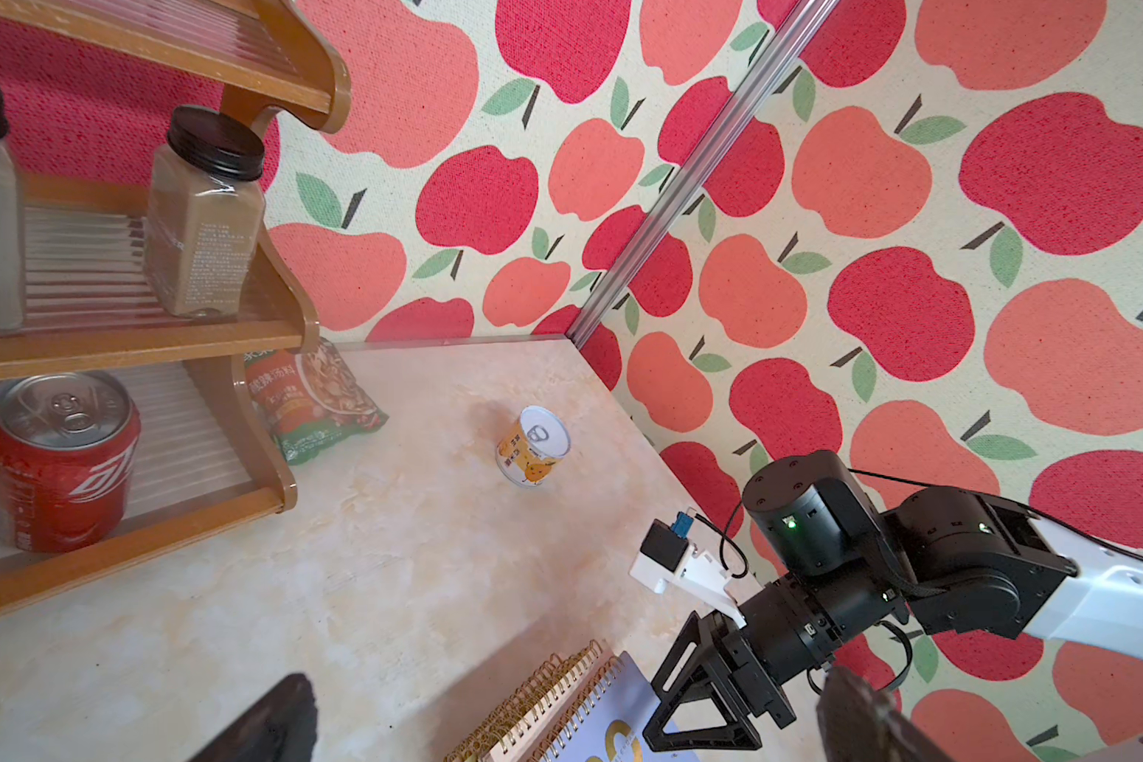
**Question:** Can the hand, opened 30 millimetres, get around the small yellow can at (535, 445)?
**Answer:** no

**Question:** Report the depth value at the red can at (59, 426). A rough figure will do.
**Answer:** 261 millimetres

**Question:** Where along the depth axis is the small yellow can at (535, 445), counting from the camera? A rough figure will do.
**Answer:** 578 millimetres

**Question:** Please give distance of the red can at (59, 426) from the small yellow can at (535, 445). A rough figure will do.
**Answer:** 396 millimetres

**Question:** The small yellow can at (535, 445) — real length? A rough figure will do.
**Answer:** 91 millimetres

